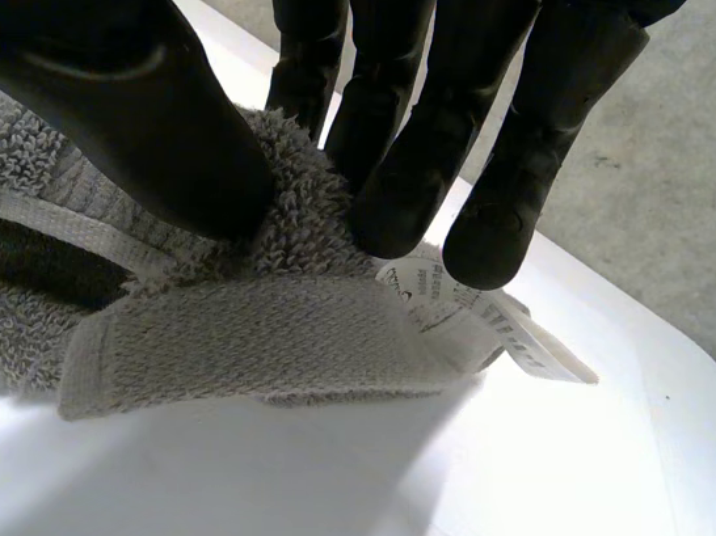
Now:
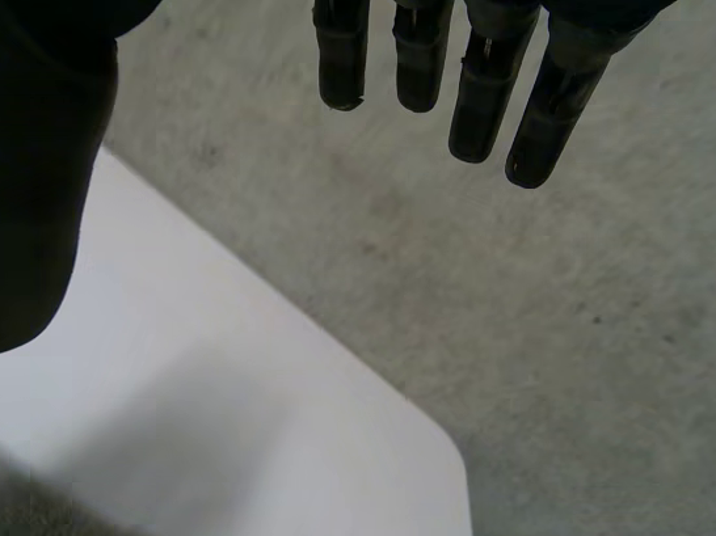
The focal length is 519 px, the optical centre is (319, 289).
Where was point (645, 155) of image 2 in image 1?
out of view
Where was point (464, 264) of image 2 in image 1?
[709, 160]
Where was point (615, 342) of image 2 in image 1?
out of view
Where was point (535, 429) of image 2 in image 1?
out of view
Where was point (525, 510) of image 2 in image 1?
out of view
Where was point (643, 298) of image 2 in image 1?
out of view
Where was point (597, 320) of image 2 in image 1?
out of view
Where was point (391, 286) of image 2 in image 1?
[625, 193]
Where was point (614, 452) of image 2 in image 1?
out of view
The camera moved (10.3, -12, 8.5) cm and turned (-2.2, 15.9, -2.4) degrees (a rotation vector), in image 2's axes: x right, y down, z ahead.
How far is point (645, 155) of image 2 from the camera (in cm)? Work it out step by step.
Same point in image 1: out of view, so can't triangulate
Depth by eye: about 48.3 cm
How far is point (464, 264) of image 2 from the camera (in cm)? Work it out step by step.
Same point in image 1: (709, 160)
Lens distortion: small
Without the rotation = (709, 160) rotated by (2.2, -15.9, 2.4) degrees = (525, 170)
Disparity in y = 170 - 264 = -94 px
Pixels from centre = 170 - 289 = -119 px
Depth = (focal length * move down - pixels from centre * move ahead) / disparity = (519 * (-12) - (-119) * 8.5) / (-94) = (-6228 - (-1011.5)) / (-94) = -5216.5 / (-94) = 55.5 cm
